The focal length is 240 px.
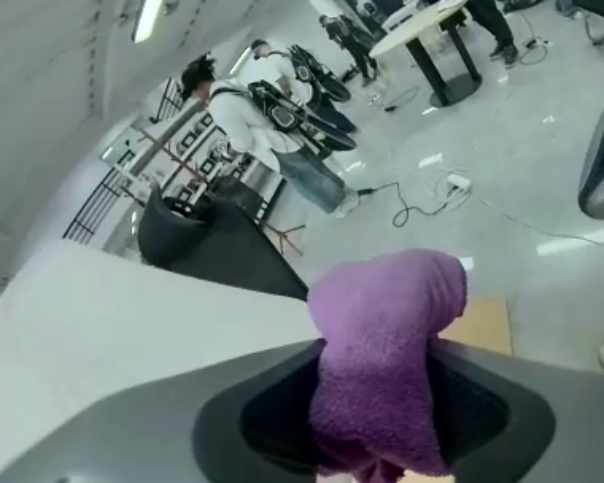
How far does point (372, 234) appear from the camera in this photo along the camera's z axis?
1.628 m

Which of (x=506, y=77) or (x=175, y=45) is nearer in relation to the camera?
(x=506, y=77)

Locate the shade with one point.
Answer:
[132,326]

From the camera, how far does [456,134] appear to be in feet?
4.663

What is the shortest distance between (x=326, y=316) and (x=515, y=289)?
105.9cm

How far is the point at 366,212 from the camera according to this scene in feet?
5.959

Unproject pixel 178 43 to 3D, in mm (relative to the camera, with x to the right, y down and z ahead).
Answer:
(-2152, -2991, 3070)

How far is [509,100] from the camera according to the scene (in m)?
1.133

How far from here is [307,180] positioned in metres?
1.761

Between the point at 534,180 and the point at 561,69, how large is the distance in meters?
1.175

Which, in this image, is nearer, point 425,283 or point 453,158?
point 425,283

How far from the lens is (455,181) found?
3.876ft

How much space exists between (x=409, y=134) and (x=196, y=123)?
9.460ft

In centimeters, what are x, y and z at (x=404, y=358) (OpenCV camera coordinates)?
(3.6, 4.5, 8.0)

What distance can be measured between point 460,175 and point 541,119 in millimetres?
664

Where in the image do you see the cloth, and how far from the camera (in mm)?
(385, 358), 80 mm

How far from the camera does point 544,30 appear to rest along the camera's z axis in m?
1.018

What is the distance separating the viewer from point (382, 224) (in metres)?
1.592

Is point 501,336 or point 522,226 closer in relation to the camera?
point 501,336
